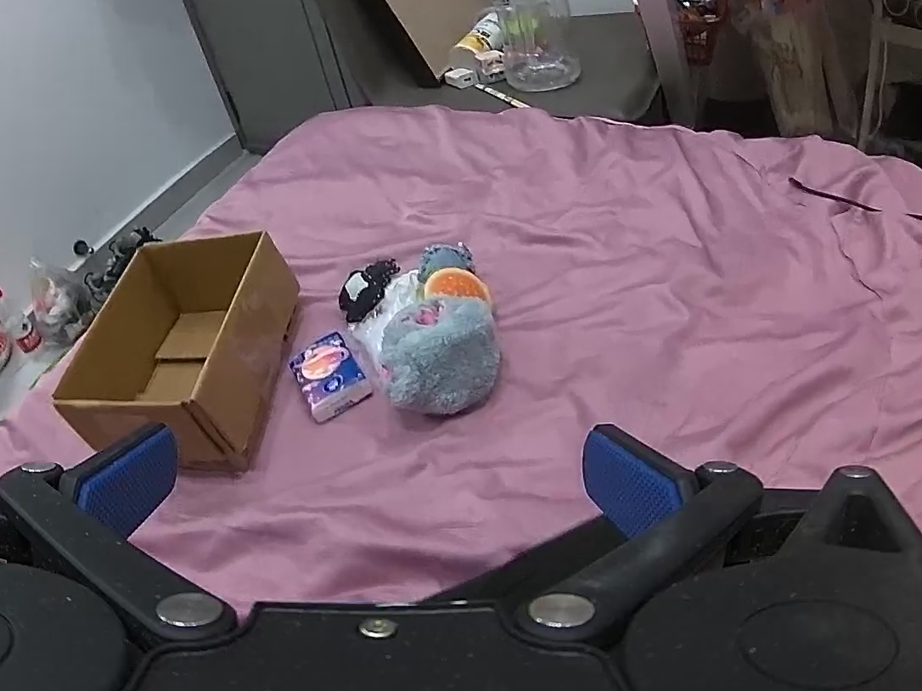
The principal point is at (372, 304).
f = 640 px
Query: Can you work out the 3D position of the blue tissue pack relative to the camera? Please use x right, y up, z forward and give the numbers in cm.
Result: (-3.6, -8.0, 49.3)
